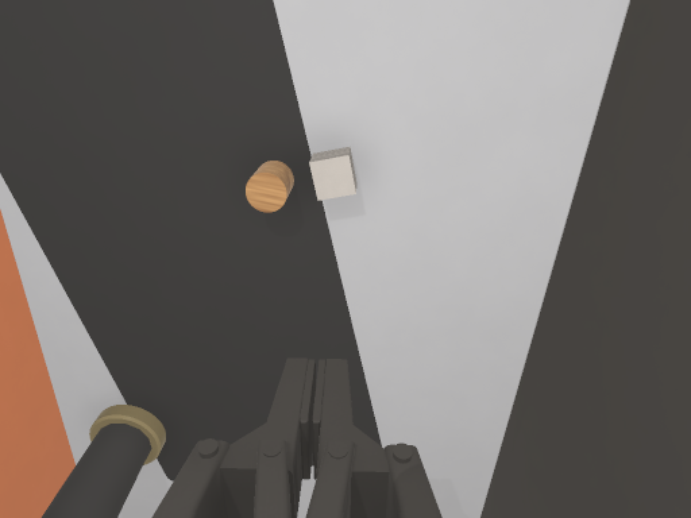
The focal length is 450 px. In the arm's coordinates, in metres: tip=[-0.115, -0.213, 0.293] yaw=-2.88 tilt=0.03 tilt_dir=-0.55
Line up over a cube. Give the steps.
Cube: at (334, 173)
Going straight down, the gripper lands at: (347, 170)
Gap right in the image ≈ -0.011 m
Gap up in the image ≈ -0.003 m
Image right, in the arm's axes = (cos(yaw), sin(yaw)) = (cos(-2.88), sin(-2.88)) = (-0.966, -0.259)
Image up, in the arm's axes = (-sin(yaw), cos(yaw)) = (0.259, -0.966)
Move = gap right · image right + gap up · image up = -0.011 · (-0.966, -0.259) + (-0.003) · (0.259, -0.966) = (0.010, 0.006) m
New position = tip + move = (-0.115, -0.213) + (0.010, 0.006) = (-0.105, -0.207) m
Length of the move = √(0.010² + 0.006²) = 0.012 m
Lined up before moving (within 0.02 m)? 0.012 < 0.02, so yes
